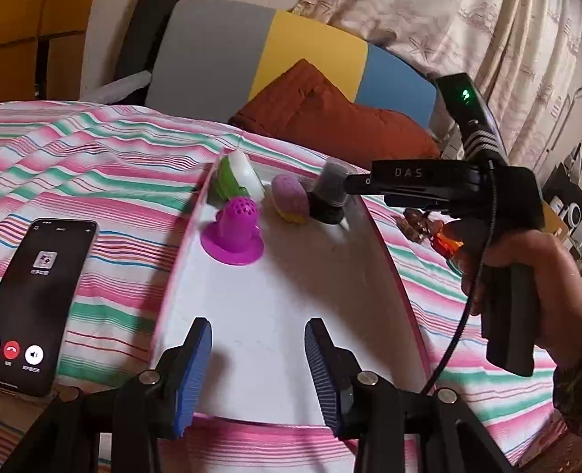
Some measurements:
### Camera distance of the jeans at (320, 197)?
I don't see any jeans in this image.

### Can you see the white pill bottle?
no

### Kindly provide the distance between pixel (206, 245) and pixel (141, 324).
The distance is about 9 centimeters.

### How much distance separates the camera from the white tray at (263, 356)?
The depth is 17 centimeters.

